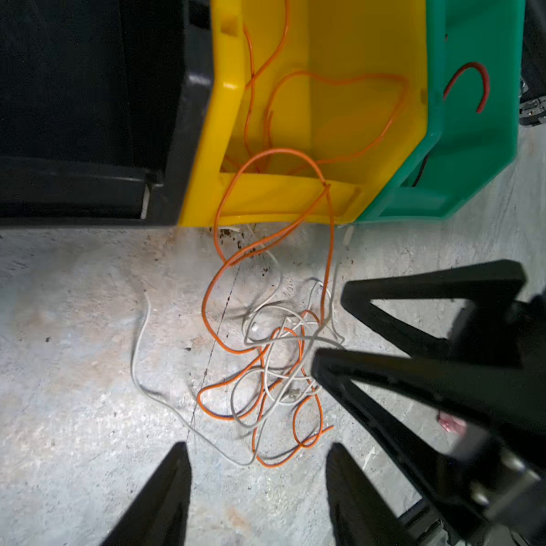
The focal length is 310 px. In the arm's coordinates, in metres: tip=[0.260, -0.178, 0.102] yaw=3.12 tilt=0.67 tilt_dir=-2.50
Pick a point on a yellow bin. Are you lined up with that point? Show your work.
Yellow bin: pixel (350, 38)
Going straight down, the gripper lands at: (164, 365)
Offset right in the picture ≈ 0.102 m
Offset up in the picture ≈ 0.178 m
Picture right, in the arm's axes = (cos(yaw), sin(yaw)) = (cos(3.12), sin(3.12)) = (-1.000, 0.022)
Picture up, in the arm's axes = (-sin(yaw), cos(yaw)) = (-0.022, -1.000)
Move = offset right × picture right + offset up × picture up = 0.102 × (-1.000, 0.022) + 0.178 × (-0.022, -1.000) = (-0.106, -0.176) m
Goal = tip + move = (0.260, -0.178) + (-0.106, -0.176) = (0.154, -0.354) m
Length of the move = √((-0.106)² + (-0.176)²) = 0.205 m
Lined up (within 0.02 m)? 0.205 ≥ 0.02, so no
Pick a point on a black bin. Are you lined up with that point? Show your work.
Black bin: pixel (22, 112)
Going straight down, the gripper lands at: (164, 365)
Offset right in the picture ≈ -0.059 m
Offset up in the picture ≈ 0.115 m
Picture right, in the arm's axes = (cos(yaw), sin(yaw)) = (cos(3.12), sin(3.12)) = (-1.000, 0.022)
Picture up, in the arm's axes = (-sin(yaw), cos(yaw)) = (-0.022, -1.000)
Move = offset right × picture right + offset up × picture up = -0.059 × (-1.000, 0.022) + 0.115 × (-0.022, -1.000) = (0.056, -0.116) m
Goal = tip + move = (0.260, -0.178) + (0.056, -0.116) = (0.316, -0.294) m
Length of the move = √(0.056² + (-0.116)²) = 0.129 m
Lined up (within 0.02 m)? 0.129 ≥ 0.02, so no
